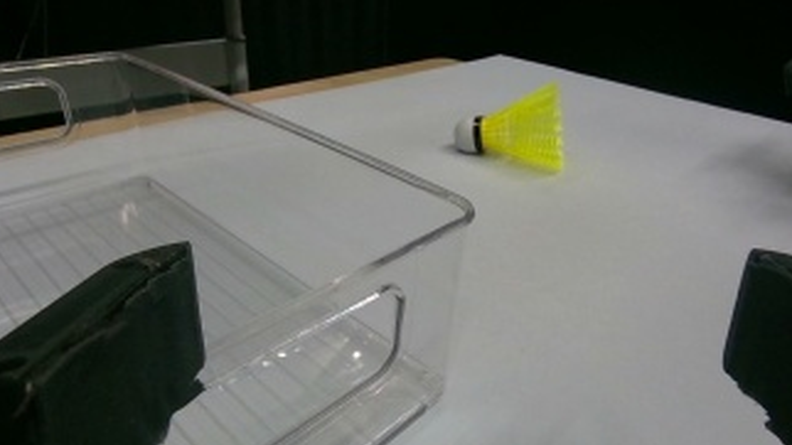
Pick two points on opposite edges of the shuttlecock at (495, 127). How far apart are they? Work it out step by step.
True size: about 7.8 cm
Edge pixels: (456, 127), (562, 127)
Size in pixels = 562 - 456 = 106 px
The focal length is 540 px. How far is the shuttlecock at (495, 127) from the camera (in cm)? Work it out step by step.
Distance from the camera = focal length * true size / size in pixels = 540 * 7.8 / 106 = 39.7 cm
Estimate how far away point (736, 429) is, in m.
0.201
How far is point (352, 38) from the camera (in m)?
2.017
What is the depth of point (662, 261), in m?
0.299
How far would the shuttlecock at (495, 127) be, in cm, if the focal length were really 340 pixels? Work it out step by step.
Distance from the camera = focal length * true size / size in pixels = 340 * 7.8 / 106 = 25.0 cm
